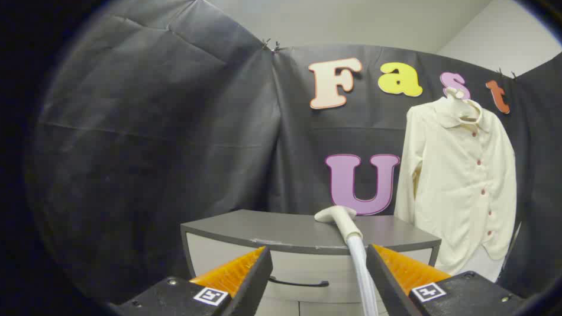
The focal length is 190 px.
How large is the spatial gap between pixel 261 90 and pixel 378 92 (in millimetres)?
549

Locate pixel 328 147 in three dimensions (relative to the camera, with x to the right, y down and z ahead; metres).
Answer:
(0.200, -0.055, 0.814)

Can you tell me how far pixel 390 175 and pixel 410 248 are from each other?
53.8 centimetres

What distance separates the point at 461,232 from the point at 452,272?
134 millimetres

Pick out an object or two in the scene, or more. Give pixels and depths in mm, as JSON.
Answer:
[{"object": "hanging cream buttoned shirt", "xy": [460, 183], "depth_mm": 339}, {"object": "grey cabinet", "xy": [271, 231], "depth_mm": 377}]

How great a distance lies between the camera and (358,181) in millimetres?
757

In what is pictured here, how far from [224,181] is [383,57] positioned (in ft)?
3.434

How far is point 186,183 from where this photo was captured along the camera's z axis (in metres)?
0.547

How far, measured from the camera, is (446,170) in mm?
362

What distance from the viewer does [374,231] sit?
34.4 centimetres

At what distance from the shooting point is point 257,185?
722 mm

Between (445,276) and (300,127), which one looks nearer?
(445,276)

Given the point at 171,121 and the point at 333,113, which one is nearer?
the point at 171,121

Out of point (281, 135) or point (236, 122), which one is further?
point (281, 135)

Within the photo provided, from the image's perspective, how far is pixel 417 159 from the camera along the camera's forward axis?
1.287 ft

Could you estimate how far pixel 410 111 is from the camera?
46.7 cm

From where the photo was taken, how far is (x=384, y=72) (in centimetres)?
79.5

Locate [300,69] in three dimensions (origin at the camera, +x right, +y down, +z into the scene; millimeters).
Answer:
(80, -533, 919)
